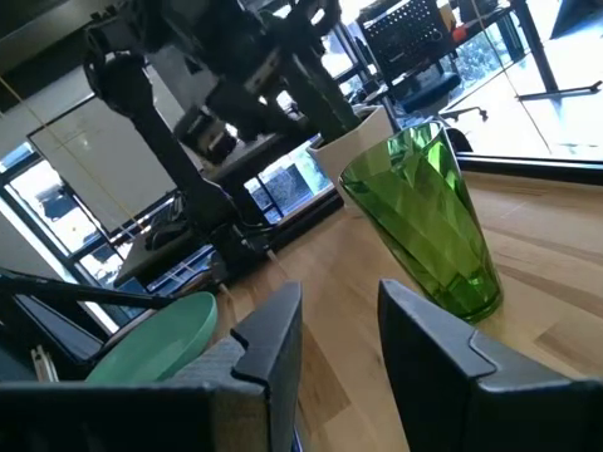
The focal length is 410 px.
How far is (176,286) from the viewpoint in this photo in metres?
0.952

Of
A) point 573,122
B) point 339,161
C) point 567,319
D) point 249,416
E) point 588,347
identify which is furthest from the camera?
point 573,122

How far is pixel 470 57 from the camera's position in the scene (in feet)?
11.047

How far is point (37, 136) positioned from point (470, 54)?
335.1cm

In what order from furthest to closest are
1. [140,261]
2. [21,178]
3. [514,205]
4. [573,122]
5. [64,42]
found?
1. [21,178]
2. [64,42]
3. [573,122]
4. [140,261]
5. [514,205]

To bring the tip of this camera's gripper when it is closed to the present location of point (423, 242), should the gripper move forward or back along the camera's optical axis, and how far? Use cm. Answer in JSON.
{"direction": "forward", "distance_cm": 20.7}

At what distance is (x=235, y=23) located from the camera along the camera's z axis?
345mm

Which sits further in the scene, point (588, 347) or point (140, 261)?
point (140, 261)

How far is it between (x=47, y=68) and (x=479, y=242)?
10.903 feet

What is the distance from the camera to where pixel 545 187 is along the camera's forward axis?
0.452m

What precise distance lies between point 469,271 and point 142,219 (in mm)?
3059

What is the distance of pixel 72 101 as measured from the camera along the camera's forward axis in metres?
2.905

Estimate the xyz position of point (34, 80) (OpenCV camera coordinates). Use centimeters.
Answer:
(-184.4, -100.2, 281.7)

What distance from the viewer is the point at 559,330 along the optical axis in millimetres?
290

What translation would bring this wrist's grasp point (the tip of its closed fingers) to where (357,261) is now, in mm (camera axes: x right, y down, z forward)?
(65, 30, 449)

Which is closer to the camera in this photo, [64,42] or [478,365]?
[478,365]

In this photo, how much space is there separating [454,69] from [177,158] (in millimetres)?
3273

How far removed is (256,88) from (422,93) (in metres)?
3.280

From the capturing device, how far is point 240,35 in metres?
0.353

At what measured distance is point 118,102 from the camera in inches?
24.59

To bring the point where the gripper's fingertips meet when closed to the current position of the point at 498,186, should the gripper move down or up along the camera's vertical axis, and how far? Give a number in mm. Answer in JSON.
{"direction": "up", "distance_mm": 69}

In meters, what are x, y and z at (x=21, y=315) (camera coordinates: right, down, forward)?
(-0.474, 0.152, 0.690)

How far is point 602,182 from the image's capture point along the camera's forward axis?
40.1 cm

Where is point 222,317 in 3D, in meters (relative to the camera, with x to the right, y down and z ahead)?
(-0.125, 0.145, 0.653)

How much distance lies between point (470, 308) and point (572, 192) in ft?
0.627

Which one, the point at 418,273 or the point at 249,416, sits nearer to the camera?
the point at 249,416

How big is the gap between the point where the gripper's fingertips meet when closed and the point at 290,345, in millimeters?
34
